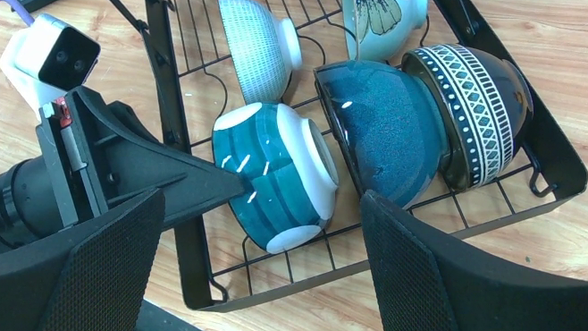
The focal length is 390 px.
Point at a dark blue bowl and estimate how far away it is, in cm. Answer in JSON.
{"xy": [378, 102], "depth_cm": 24.2}
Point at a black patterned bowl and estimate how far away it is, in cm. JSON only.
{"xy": [478, 84], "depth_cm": 23.6}
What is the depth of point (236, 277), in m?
0.35
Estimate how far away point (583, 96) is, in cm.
32.7
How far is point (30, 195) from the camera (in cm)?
24.0
